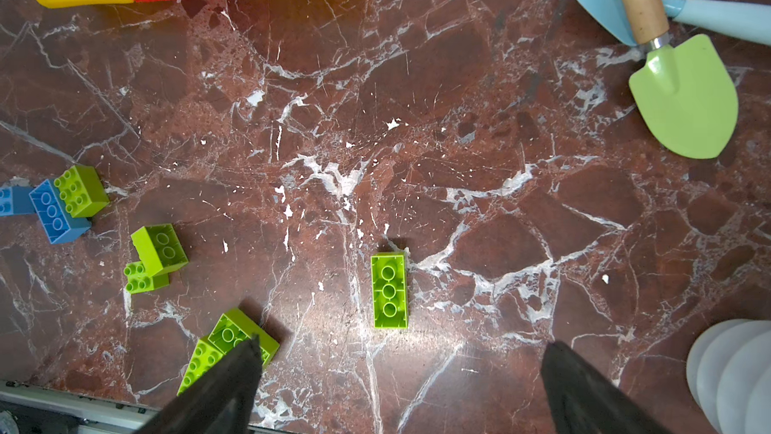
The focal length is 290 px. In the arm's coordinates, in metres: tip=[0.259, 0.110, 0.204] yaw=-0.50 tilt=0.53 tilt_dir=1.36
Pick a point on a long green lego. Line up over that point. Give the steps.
Long green lego: at (140, 282)
Spot straight below the gripper: (426, 252)
Offset right in the image: about -0.304 m
Offset up in the image: about -0.033 m
Image right, in the arm's axes = (cos(yaw), sin(yaw)) = (cos(-0.50), sin(-0.50)) = (0.878, -0.479)
Image up, in the arm's axes = (-sin(yaw), cos(yaw)) = (0.479, 0.878)
Move = offset right * image right + offset up * image up = -0.304 * (0.878, -0.479) + (-0.033) * (0.479, 0.878) = (-0.283, 0.117) m
Goal = tip + move = (0.259, 0.110) + (-0.283, 0.117) = (-0.024, 0.227) m
Length of the move = sqrt((-0.283)^2 + 0.117^2) = 0.306 m
Lined up to begin with (within 0.02 m)? 0.306 >= 0.02, so no
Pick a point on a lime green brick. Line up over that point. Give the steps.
Lime green brick: at (162, 256)
Spot straight below the gripper: (426, 252)
Offset right in the image: about -0.278 m
Offset up in the image: about -0.006 m
Image right, in the arm's axes = (cos(yaw), sin(yaw)) = (cos(-0.50), sin(-0.50)) = (0.878, -0.479)
Image up, in the arm's axes = (-sin(yaw), cos(yaw)) = (0.479, 0.878)
Move = offset right * image right + offset up * image up = -0.278 * (0.878, -0.479) + (-0.006) * (0.479, 0.878) = (-0.247, 0.128) m
Goal = tip + move = (0.259, 0.110) + (-0.247, 0.128) = (0.012, 0.238) m
Length of the move = sqrt((-0.247)^2 + 0.128^2) = 0.278 m
Lined up to begin with (within 0.02 m)? 0.278 >= 0.02, so no
